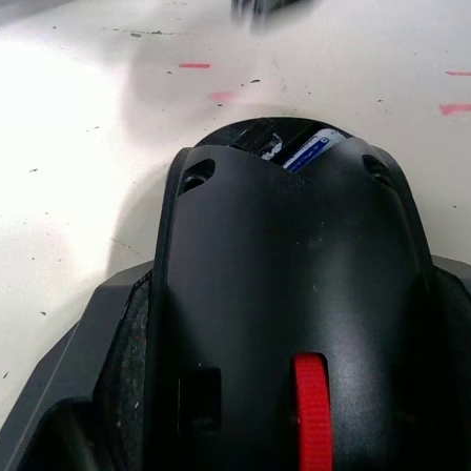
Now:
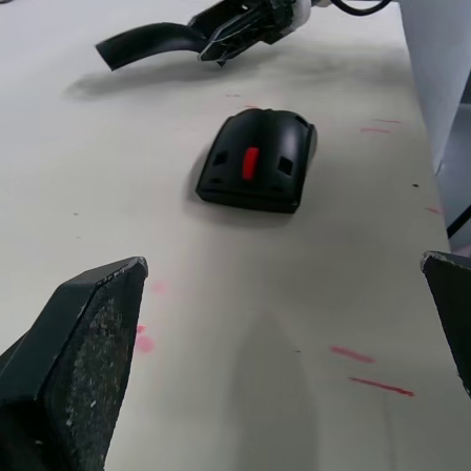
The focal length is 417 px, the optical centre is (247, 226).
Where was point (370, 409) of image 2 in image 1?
out of view
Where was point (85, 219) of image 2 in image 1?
out of view
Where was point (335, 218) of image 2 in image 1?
hidden
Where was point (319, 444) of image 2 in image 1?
out of view
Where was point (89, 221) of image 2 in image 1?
out of view
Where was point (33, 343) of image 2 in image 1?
on the gripper
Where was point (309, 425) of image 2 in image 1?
out of view
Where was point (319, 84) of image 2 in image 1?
out of view
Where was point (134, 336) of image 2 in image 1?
on the gripper
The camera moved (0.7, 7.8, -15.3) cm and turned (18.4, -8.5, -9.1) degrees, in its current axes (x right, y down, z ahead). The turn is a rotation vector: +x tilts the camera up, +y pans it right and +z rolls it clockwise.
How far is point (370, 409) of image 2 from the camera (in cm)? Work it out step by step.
Same point in image 1: out of view, so can't triangulate
Depth ≈ 14.8 cm
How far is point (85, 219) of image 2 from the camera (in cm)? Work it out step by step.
Same point in image 1: out of view, so can't triangulate
Depth ≈ 23.5 cm
